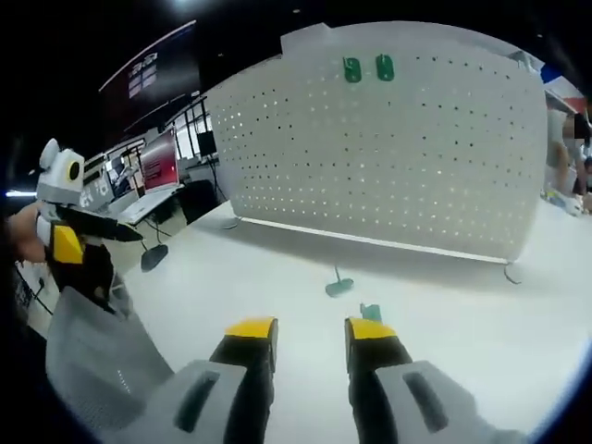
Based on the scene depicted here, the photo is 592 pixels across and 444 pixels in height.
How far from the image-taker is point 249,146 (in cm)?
39.7

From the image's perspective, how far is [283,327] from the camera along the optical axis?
0.237 meters

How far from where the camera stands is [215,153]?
2537 millimetres

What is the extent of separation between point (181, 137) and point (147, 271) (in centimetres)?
604.3

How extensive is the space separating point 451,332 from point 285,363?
0.216 metres

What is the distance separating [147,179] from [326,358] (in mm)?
1007

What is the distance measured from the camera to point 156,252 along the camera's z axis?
1.392ft

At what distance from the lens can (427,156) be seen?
243mm

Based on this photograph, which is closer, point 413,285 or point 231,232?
point 413,285

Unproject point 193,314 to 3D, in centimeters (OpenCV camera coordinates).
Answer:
(-19.0, 14.5, 26.3)

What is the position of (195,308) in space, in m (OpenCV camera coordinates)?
(-0.192, 0.139, 0.274)

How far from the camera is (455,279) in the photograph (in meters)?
0.249

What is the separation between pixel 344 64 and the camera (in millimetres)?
223

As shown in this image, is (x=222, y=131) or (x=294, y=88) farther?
(x=222, y=131)

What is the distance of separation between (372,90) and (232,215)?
0.513 m

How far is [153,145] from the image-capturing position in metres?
0.612

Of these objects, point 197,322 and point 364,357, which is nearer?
point 364,357
